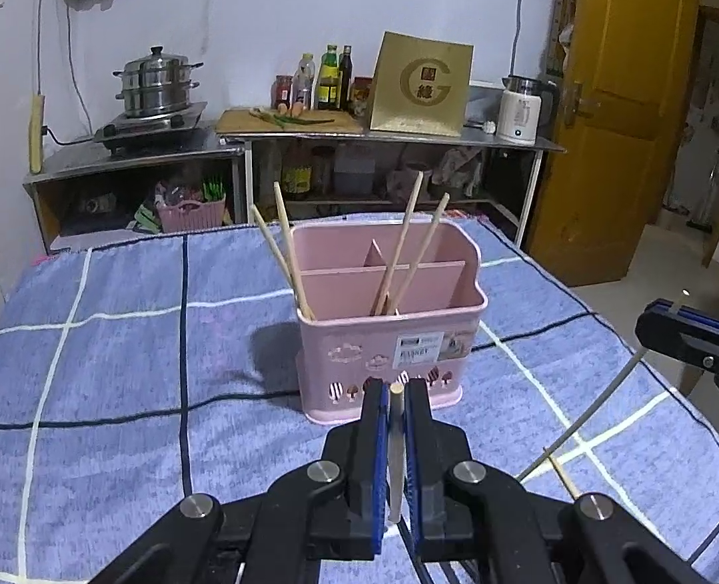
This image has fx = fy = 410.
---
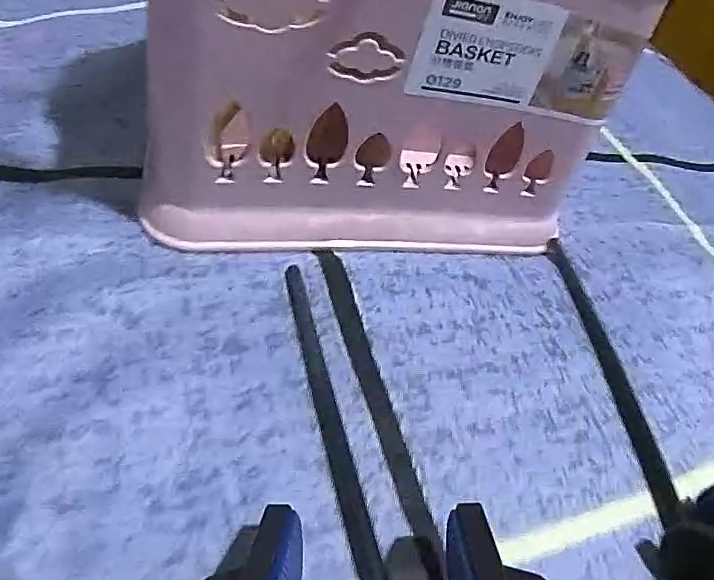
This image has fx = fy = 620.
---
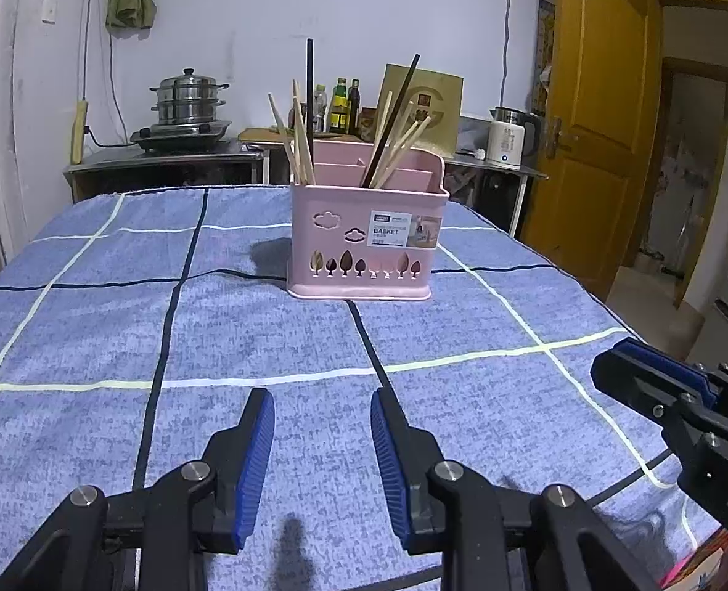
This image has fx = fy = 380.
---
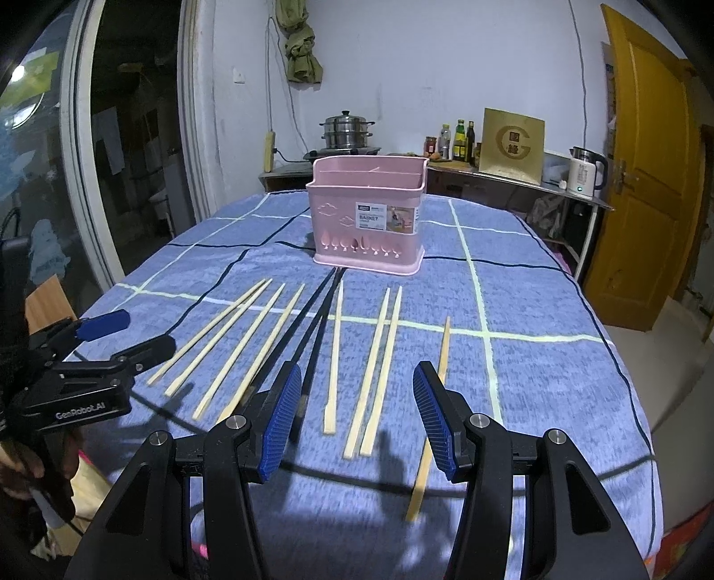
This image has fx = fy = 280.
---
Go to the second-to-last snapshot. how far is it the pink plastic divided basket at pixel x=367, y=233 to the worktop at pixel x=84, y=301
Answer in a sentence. The straight-line distance between the pink plastic divided basket at pixel x=367, y=233 and the worktop at pixel x=84, y=301 is 28.6 centimeters.
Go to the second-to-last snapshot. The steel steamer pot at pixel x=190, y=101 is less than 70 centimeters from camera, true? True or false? false
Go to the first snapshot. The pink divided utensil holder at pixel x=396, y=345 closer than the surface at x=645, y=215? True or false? true
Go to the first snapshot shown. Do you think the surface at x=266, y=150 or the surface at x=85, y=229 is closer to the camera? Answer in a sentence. Out of the surface at x=266, y=150 and the surface at x=85, y=229, closest to the camera is the surface at x=85, y=229.
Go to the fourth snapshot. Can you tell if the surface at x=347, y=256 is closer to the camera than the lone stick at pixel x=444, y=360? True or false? false
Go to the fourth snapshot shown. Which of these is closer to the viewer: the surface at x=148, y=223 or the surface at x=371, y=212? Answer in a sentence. Checking the surface at x=148, y=223 against the surface at x=371, y=212, the one with less depth is the surface at x=371, y=212.
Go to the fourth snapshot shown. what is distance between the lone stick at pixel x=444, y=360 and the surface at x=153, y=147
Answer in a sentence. Measured in 3D, the distance from the lone stick at pixel x=444, y=360 to the surface at x=153, y=147 is 340.2 centimeters.
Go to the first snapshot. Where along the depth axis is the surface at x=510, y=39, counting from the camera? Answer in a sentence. The surface at x=510, y=39 lies at roughly 146.7 centimeters from the camera.
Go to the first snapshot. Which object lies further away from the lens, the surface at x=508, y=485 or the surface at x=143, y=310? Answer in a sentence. In terms of distance to the camera, between the surface at x=508, y=485 and the surface at x=143, y=310 the larger belongs to the surface at x=143, y=310.
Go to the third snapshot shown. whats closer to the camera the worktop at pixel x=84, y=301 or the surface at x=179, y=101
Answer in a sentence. Weighing the worktop at pixel x=84, y=301 against the surface at x=179, y=101 for camera distance, the nearer is the worktop at pixel x=84, y=301.
